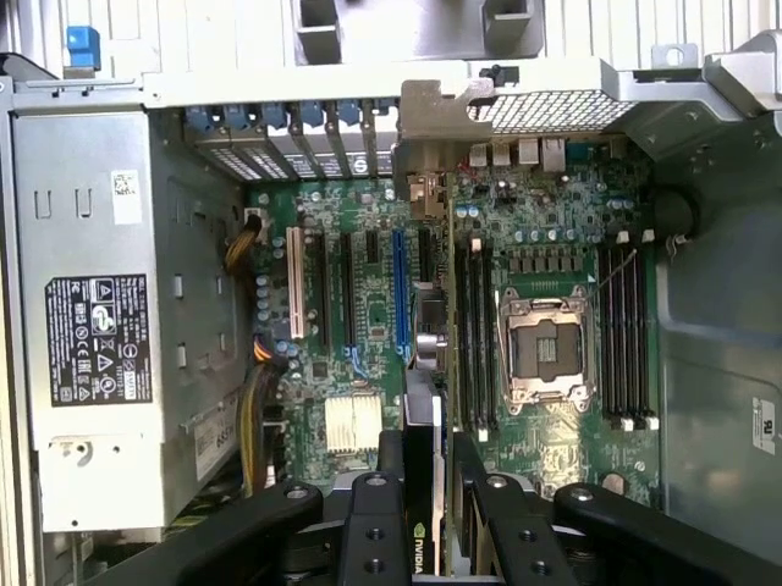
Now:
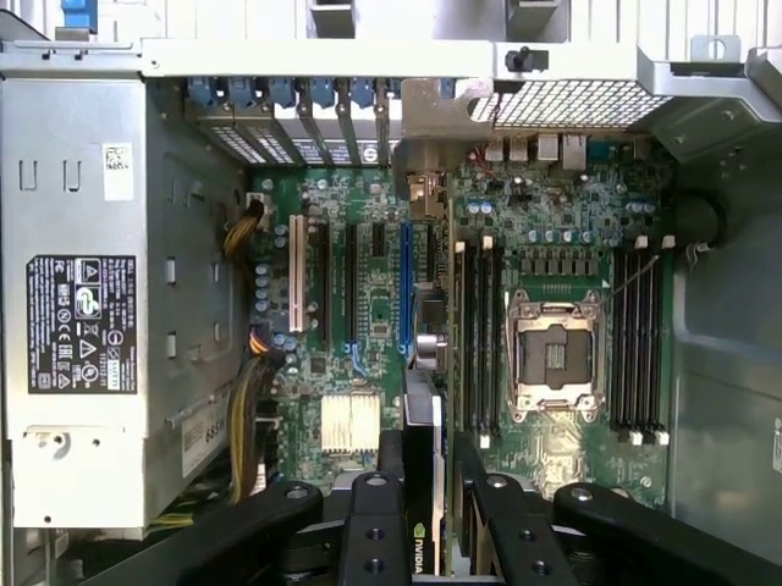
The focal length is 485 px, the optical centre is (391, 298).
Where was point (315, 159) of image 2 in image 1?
[308, 173]
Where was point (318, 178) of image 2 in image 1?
[311, 191]
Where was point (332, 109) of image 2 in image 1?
[322, 127]
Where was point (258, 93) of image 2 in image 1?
[252, 116]
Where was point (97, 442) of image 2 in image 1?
[117, 449]
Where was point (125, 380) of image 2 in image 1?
[140, 389]
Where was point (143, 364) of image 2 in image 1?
[157, 374]
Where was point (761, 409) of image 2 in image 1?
[743, 391]
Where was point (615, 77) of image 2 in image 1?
[581, 88]
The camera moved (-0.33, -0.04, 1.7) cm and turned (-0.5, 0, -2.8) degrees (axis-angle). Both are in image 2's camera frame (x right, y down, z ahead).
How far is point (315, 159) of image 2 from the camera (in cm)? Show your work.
Match in image 1: (308, 173)
Lens distortion: small
Without the rotation = (308, 173) rotated by (0.5, 0, 2.8) degrees = (314, 165)
Parallax in y = 165 - 159 = 6 px, too small to triangulate
Depth by eye ≈ 34.2 cm
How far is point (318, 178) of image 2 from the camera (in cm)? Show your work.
Match in image 1: (311, 191)
Lens distortion: small
Without the rotation = (311, 191) rotated by (0.5, 0, 2.8) degrees = (316, 183)
Parallax in y = 183 - 178 = 5 px, too small to triangulate
Depth by eye ≈ 36.2 cm
